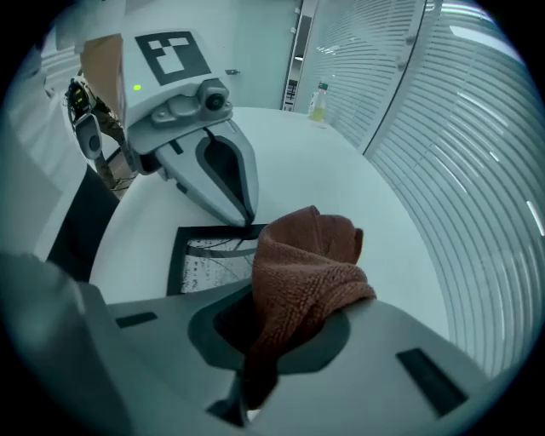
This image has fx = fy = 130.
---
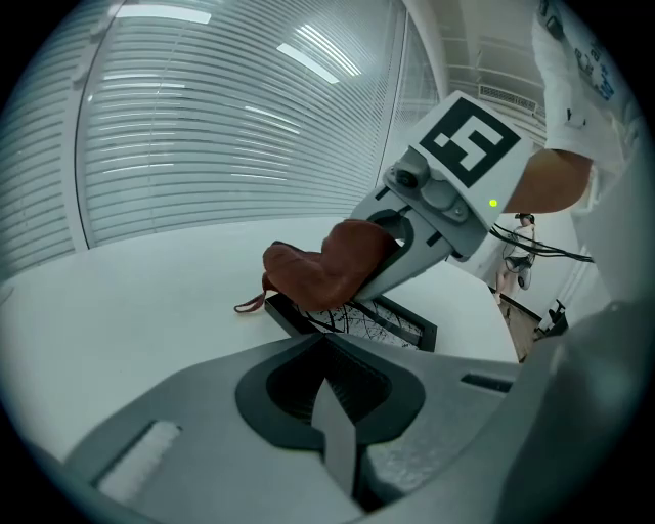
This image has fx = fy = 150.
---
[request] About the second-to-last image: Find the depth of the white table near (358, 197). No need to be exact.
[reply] 22 cm
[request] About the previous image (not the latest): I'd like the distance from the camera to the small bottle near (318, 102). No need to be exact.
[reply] 45 cm
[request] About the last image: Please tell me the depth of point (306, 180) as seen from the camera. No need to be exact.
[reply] 52 cm
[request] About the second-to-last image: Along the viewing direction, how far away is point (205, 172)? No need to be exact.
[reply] 10 cm
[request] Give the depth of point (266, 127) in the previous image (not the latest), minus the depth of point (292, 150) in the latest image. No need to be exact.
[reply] -6 cm
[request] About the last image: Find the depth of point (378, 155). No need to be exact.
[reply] 75 cm
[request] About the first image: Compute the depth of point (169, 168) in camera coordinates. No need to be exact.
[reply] 8 cm
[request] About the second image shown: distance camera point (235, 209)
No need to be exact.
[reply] 38 cm
